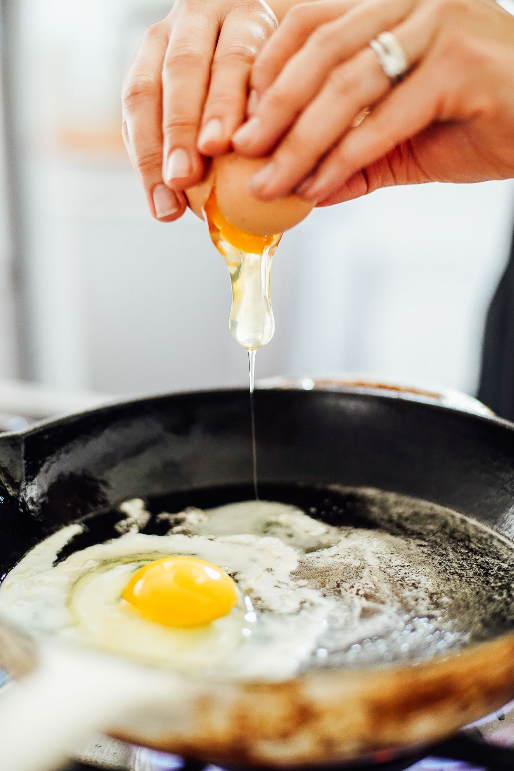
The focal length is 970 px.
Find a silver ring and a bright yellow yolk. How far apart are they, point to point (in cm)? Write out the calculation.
Silver ring: at (391, 55), depth ≈ 35.6 cm
Bright yellow yolk: at (181, 592), depth ≈ 37.0 cm
Offset in the image plane ≈ 21.5 cm
Depth offset = 37.0 − 35.6 = 1.4 cm
Total distance = √(offset in the image plane² + depth offset²) = √(21.5² + 1.4²) = 21.5 cm
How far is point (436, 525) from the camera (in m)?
0.440
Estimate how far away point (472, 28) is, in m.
0.369
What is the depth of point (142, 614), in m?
0.371
